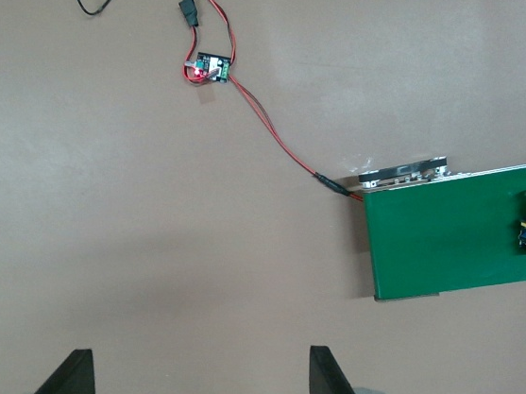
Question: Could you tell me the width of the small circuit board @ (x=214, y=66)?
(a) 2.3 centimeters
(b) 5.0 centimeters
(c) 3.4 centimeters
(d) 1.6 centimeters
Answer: c

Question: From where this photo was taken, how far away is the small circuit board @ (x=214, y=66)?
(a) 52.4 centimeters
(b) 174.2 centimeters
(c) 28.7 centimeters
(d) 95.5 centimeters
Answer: a

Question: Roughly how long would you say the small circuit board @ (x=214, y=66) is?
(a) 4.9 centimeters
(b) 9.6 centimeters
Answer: a

